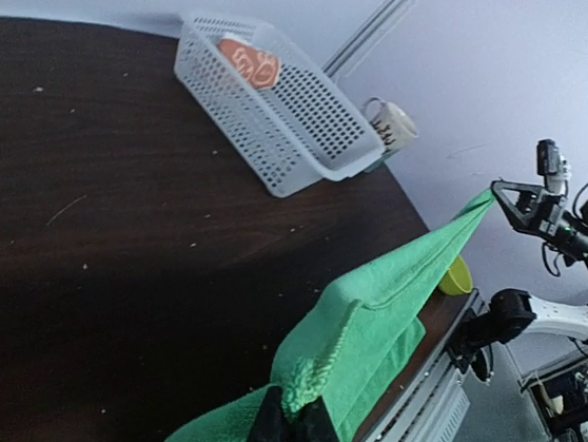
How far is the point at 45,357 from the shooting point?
0.214 meters

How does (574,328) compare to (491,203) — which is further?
(574,328)

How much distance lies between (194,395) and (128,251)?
5.79 inches

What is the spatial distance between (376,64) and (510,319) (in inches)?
28.48

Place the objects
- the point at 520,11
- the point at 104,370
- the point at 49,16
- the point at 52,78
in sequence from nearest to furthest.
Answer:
1. the point at 104,370
2. the point at 52,78
3. the point at 49,16
4. the point at 520,11

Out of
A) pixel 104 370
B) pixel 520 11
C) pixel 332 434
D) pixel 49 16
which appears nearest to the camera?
pixel 332 434

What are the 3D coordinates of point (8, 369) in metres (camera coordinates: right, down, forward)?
(-0.211, 0.111, 0.188)

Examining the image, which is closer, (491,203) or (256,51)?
(491,203)

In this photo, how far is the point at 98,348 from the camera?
0.809ft

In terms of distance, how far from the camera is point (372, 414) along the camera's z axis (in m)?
0.388

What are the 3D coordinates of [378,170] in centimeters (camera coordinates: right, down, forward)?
(19.7, -11.7, 80.4)

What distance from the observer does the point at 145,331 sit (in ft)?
0.926

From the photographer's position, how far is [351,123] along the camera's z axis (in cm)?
61.6

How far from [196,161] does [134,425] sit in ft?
1.043

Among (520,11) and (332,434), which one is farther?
(520,11)

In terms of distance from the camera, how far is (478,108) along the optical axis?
0.747 m

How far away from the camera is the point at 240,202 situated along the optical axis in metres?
0.452

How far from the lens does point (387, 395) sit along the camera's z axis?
1.382 ft

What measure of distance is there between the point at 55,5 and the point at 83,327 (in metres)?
0.501

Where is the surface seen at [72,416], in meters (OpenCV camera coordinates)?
(-0.166, 0.146, 0.202)

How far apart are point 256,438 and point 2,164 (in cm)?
35.2

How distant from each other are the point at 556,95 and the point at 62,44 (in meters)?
0.955

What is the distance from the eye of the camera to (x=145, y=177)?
375 mm
